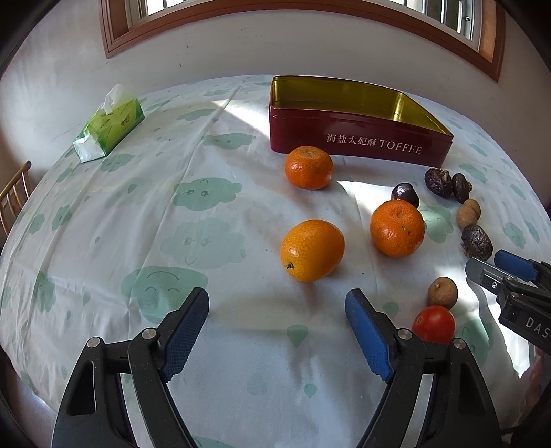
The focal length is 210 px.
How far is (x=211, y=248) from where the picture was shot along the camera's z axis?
0.149 meters

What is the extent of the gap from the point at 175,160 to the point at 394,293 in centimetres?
25.5

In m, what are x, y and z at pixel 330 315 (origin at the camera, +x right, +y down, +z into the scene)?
(0.032, 0.050, 0.119)

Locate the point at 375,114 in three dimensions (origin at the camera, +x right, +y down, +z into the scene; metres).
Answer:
(0.171, -0.205, 0.296)

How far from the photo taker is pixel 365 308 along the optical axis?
91mm

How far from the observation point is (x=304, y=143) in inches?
7.93

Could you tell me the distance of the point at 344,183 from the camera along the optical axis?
0.187 metres

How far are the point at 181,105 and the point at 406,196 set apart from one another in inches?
16.92

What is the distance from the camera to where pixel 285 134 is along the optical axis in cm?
19.4

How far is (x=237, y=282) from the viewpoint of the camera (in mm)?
134

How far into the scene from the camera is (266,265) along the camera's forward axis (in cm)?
14.1

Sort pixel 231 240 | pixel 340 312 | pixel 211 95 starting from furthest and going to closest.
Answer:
pixel 211 95, pixel 231 240, pixel 340 312

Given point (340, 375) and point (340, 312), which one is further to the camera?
point (340, 312)

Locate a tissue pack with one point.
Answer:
(108, 124)

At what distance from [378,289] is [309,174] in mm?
102

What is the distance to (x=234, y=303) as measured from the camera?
0.409 feet

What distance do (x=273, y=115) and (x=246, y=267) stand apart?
143 millimetres

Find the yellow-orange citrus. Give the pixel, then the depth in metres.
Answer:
[312,250], 0.114 metres

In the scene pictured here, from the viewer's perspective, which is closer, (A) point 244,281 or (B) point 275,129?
(A) point 244,281
